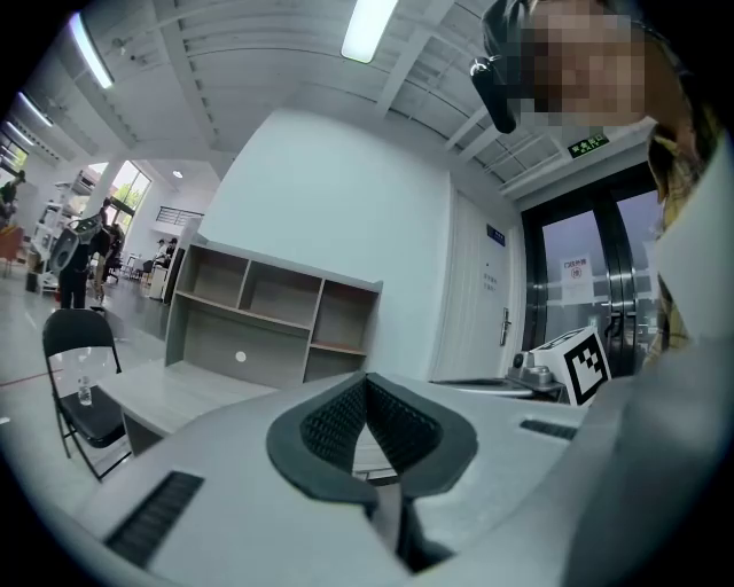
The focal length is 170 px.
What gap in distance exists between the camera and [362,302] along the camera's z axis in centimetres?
88.3

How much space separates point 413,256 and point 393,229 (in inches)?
7.69

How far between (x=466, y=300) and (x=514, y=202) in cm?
161.2

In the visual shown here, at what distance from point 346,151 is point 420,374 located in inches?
58.19

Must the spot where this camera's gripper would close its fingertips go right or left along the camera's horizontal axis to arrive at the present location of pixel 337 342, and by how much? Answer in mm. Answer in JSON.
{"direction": "left", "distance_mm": 144}

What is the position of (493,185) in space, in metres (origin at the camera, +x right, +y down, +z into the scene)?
(1.398, -1.155, 1.451)

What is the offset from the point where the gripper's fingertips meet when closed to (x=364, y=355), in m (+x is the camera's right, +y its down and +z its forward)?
(-0.013, 0.240, 0.642)

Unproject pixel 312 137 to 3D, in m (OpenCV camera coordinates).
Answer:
(-0.341, -1.001, 0.876)

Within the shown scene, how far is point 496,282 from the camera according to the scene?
130.0 centimetres

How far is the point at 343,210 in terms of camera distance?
898 mm

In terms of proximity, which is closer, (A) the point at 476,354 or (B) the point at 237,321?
(B) the point at 237,321

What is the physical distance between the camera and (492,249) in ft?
4.35

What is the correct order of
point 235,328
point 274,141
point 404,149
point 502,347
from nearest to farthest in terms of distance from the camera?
1. point 235,328
2. point 274,141
3. point 404,149
4. point 502,347

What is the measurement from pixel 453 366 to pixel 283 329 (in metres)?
1.10

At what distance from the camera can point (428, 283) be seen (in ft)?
3.35

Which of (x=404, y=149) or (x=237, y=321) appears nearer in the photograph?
(x=237, y=321)

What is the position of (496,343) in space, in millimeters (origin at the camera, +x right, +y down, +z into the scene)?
(1125, 452, 1249)

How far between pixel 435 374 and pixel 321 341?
0.74 meters

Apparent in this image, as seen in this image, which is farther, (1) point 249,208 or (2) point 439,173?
(2) point 439,173

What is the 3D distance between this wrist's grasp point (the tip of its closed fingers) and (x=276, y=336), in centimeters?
77.6

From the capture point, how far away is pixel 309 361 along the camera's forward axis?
77.4 centimetres

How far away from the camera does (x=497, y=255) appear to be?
1.34m

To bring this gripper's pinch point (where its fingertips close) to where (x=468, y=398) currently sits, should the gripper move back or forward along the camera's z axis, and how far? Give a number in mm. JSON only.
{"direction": "back", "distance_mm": 49}

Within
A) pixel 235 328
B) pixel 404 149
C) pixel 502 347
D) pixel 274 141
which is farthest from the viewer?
pixel 502 347

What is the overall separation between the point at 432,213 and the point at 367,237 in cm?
53.4

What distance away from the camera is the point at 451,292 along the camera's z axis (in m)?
1.11

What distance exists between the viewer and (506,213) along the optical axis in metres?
1.47
